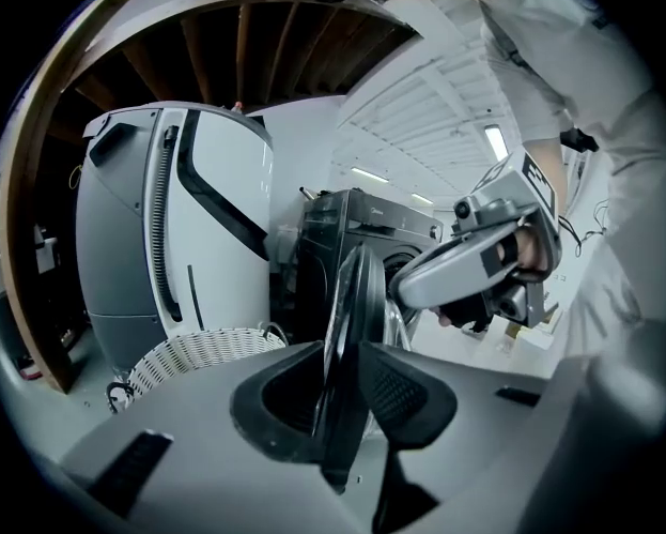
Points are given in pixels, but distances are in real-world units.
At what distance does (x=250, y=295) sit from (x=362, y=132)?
3.242 metres

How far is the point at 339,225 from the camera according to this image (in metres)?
0.502

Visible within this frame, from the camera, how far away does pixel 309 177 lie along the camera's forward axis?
5.693 ft

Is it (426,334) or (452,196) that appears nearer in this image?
(426,334)

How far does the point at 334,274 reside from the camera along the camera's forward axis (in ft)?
1.727

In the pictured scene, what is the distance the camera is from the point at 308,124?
4.864 ft

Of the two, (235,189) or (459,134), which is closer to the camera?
(235,189)

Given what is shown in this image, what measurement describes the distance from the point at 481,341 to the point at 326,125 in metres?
3.466

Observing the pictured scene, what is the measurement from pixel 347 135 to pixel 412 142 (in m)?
1.230

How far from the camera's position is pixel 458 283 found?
91 mm

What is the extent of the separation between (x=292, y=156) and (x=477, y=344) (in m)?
3.205

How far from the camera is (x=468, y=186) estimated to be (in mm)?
3196

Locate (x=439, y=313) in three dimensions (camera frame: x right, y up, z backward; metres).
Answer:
(0.105, -0.046, -0.138)

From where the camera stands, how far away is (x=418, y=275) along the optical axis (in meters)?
0.100

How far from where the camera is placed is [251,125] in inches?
14.06

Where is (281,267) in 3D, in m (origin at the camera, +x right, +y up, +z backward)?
(-0.499, -0.001, -1.527)

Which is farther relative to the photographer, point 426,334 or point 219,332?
point 426,334
